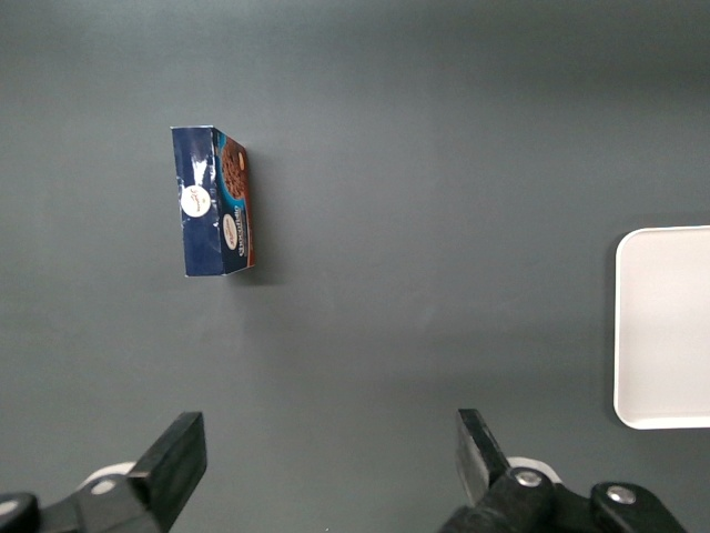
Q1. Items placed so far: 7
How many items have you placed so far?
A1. 7 items

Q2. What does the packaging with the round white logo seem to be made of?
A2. cardboard

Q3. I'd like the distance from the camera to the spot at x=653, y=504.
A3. about 9.1 cm

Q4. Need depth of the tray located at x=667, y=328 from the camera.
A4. about 56.2 cm

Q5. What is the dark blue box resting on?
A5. a grey surface

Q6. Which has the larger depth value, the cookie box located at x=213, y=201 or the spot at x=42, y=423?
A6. the spot at x=42, y=423

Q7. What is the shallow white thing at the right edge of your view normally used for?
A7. holding or carrying items

